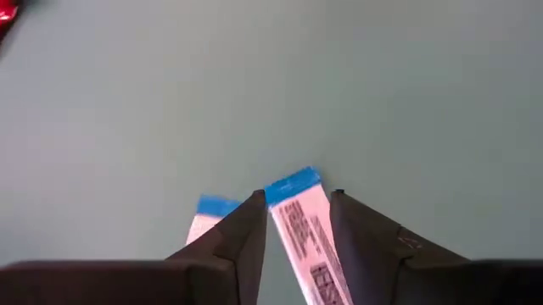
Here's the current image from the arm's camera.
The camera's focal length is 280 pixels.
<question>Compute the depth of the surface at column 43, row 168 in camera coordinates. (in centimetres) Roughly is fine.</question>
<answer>Approx. 20 centimetres.</answer>
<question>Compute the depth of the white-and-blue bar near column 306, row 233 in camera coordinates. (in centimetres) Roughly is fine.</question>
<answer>Approx. 13 centimetres.</answer>
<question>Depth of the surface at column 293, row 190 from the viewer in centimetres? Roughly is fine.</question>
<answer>Approx. 14 centimetres.</answer>
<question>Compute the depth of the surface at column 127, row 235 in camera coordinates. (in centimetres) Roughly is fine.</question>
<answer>Approx. 16 centimetres.</answer>
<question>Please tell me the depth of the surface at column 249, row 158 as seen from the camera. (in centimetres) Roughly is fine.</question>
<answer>Approx. 16 centimetres.</answer>
